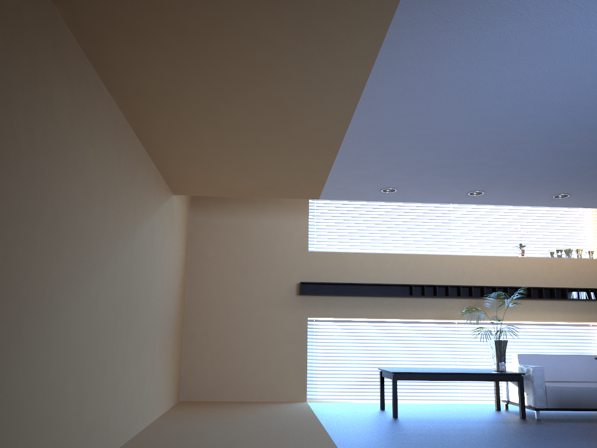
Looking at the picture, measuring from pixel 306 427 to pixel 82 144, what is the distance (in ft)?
13.6

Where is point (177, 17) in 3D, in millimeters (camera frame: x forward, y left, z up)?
(3268, 765, 1390)

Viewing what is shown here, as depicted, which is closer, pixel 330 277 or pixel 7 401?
pixel 7 401

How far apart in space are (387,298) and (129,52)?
646 centimetres

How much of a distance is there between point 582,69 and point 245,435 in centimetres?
467

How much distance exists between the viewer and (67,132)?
11.3 feet

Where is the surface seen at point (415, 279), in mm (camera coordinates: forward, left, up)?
(9114, -2072, -731)

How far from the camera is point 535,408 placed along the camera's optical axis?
7.12m

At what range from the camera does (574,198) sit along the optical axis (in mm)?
7275

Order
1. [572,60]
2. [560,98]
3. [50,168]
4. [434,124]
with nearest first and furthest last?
[50,168] → [572,60] → [560,98] → [434,124]

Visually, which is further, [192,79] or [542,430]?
[542,430]

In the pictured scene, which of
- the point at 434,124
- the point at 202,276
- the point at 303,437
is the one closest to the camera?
the point at 434,124

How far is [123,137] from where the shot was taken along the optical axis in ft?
15.7

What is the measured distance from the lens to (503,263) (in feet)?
30.4

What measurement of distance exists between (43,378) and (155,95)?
2.39 m

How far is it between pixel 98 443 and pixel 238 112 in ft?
10.0

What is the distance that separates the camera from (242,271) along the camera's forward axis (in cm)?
893

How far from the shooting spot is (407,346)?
922 cm

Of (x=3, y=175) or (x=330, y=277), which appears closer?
(x=3, y=175)

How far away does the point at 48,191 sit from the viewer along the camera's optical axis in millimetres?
3164

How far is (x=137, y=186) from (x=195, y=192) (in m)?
1.93

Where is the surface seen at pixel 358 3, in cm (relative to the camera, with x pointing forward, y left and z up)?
(310, -36, 140)

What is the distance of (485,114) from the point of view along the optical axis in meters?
4.61
